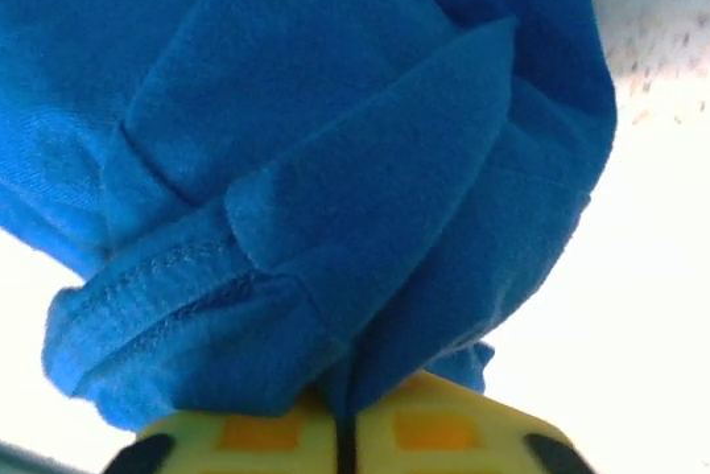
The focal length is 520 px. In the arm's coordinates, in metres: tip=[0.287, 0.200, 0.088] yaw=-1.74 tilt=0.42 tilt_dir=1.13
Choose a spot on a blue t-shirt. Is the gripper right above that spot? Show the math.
Blue t-shirt: pixel (297, 104)
Spot straight below the gripper: (446, 217)
Error right in the image ≈ -0.008 m
Error up in the image ≈ 0.049 m
Image right, in the arm's axes = (cos(yaw), sin(yaw)) = (cos(-1.74), sin(-1.74)) = (-0.168, -0.986)
Image up, in the arm's axes = (-sin(yaw), cos(yaw)) = (0.986, -0.168)
Move = error right × image right + error up × image up = -0.008 × (-0.168, -0.986) + 0.049 × (0.986, -0.168) = (0.050, 0.000) m
Target = tip + move = (0.287, 0.200) + (0.050, 0.000) = (0.337, 0.200) m
Length of the move = √(0.050² + 0.000²) = 0.050 m
Lined up (within 0.02 m)? 0.050 ≥ 0.02, so no
